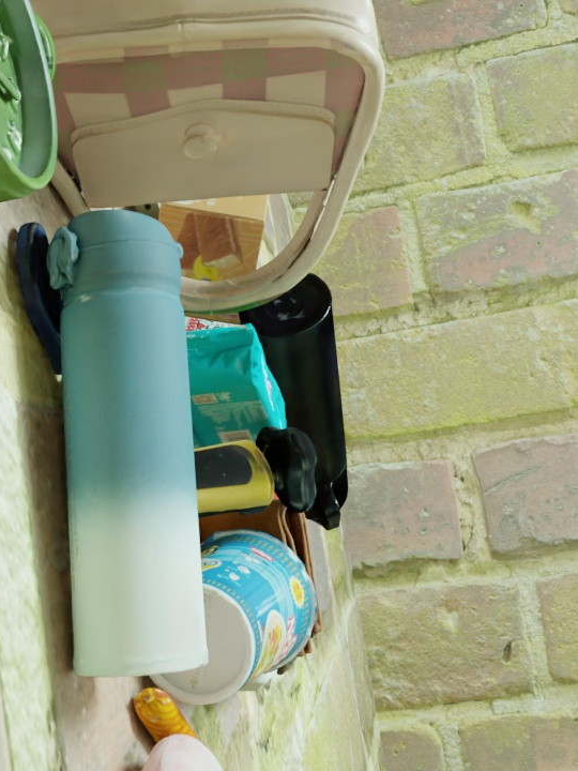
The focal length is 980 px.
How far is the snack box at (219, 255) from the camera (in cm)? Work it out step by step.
Edge pixels: (159, 221), (265, 221)
True size parallel to the image plane: about 8.1 cm
Apparent size = 265 - 159 = 106 px
Depth = focal length * true size / apparent size = 980 * 8.1 / 106 = 74.9 cm
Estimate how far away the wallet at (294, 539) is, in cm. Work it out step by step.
Edge pixels: (199, 518), (312, 653)
True size parallel to the image plane: about 12.7 cm
Apparent size = sqrt((312 - 199)^2 + (653 - 518)^2) = 176 px
Depth = focal length * true size / apparent size = 980 * 12.7 / 176 = 70.7 cm
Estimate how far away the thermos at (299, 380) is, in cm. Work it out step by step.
Edge pixels: (262, 305), (336, 528)
True size parallel to the image plane: about 18.6 cm
Apparent size = sqrt((336 - 262)^2 + (528 - 305)^2) = 235 px
Depth = focal length * true size / apparent size = 980 * 18.6 / 235 = 77.6 cm
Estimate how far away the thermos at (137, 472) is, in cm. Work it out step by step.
Edge pixels: (114, 211), (140, 676)
True size parallel to the image plane: about 22.5 cm
Apparent size = sqrt((140 - 114)^2 + (676 - 211)^2) = 466 px
Depth = focal length * true size / apparent size = 980 * 22.5 / 466 = 47.3 cm
